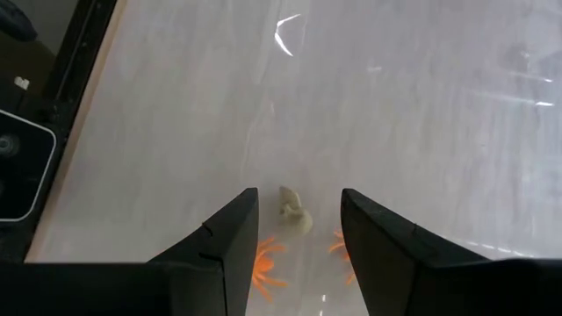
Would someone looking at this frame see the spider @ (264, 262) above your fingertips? no
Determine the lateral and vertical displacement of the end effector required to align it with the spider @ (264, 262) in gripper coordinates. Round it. left 0.02 metres, then down 0.04 metres
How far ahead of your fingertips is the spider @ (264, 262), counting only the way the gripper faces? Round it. 0.02 metres
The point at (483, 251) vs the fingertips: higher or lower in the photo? lower
